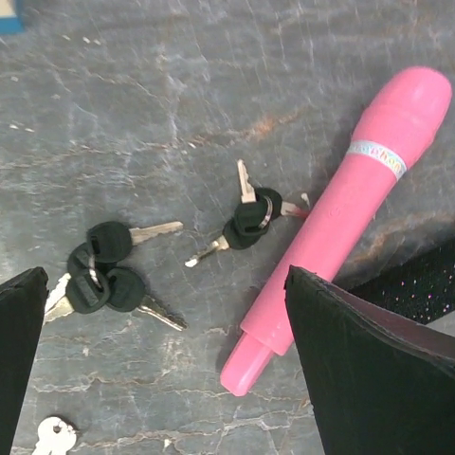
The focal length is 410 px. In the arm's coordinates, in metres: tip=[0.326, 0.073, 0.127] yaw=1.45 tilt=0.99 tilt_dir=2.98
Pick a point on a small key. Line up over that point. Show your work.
Small key: at (57, 436)
Going straight down, the gripper lands at: (154, 274)
Offset right in the picture ≈ -0.061 m
Offset up in the picture ≈ -0.102 m
Picture right, in the arm's axes = (cos(yaw), sin(yaw)) = (cos(1.45), sin(1.45)) = (0.121, 0.993)
Picture up, in the arm's axes = (-sin(yaw), cos(yaw)) = (-0.993, 0.121)
Move = offset right × picture right + offset up × picture up = -0.061 × (0.121, 0.993) + (-0.102) × (-0.993, 0.121) = (0.094, -0.073) m
New position = tip + move = (0.326, 0.073) + (0.094, -0.073) = (0.420, 0.000) m
Length of the move = √(0.094² + (-0.073)²) = 0.119 m
Lined up to begin with (within 0.02 m)? 0.119 ≥ 0.02, so no
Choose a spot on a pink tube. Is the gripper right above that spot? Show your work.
Pink tube: at (406, 111)
Going straight down, the gripper lands at: (154, 274)
Offset right in the picture ≈ 0.150 m
Offset up in the picture ≈ 0.098 m
Picture right, in the arm's axes = (cos(yaw), sin(yaw)) = (cos(1.45), sin(1.45)) = (0.121, 0.993)
Picture up, in the arm's axes = (-sin(yaw), cos(yaw)) = (-0.993, 0.121)
Move = offset right × picture right + offset up × picture up = 0.150 × (0.121, 0.993) + 0.098 × (-0.993, 0.121) = (-0.079, 0.161) m
New position = tip + move = (0.326, 0.073) + (-0.079, 0.161) = (0.247, 0.234) m
Length of the move = √((-0.079)² + 0.161²) = 0.179 m
Lined up (within 0.02 m)? 0.179 ≥ 0.02, so no
